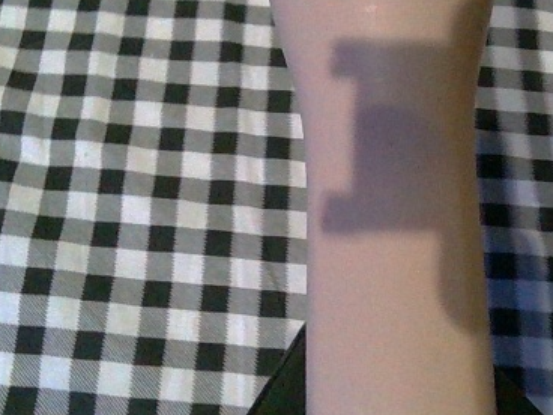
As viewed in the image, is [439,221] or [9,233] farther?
[9,233]

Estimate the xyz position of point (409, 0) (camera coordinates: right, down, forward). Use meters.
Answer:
(0.018, -0.028, 0.079)

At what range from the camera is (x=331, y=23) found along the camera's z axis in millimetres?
82

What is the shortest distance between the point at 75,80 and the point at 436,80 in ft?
0.70

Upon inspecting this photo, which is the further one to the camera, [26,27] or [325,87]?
[26,27]

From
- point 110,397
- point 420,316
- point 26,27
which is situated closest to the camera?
point 420,316

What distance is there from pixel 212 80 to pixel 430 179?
7.67 inches

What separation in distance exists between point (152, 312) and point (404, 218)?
16.8 cm

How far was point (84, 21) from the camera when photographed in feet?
0.89

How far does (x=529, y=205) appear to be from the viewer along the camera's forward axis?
0.23m

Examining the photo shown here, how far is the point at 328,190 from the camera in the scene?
0.08 metres

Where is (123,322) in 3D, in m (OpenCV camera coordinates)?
(-0.055, 0.042, 0.224)

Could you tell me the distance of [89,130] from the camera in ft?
0.82

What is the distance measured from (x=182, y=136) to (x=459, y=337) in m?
0.19

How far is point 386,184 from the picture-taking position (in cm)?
7.4

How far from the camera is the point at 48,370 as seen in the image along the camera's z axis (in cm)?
22.0

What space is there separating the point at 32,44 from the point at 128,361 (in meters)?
0.14

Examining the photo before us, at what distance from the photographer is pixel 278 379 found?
0.08 meters

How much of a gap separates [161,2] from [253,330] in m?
0.15

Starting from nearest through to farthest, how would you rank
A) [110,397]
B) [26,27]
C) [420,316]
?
[420,316], [110,397], [26,27]

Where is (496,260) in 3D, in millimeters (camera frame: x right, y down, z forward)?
(84, 20, 222)

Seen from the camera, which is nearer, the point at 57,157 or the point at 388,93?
the point at 388,93

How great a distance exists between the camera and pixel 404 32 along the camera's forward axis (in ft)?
0.26
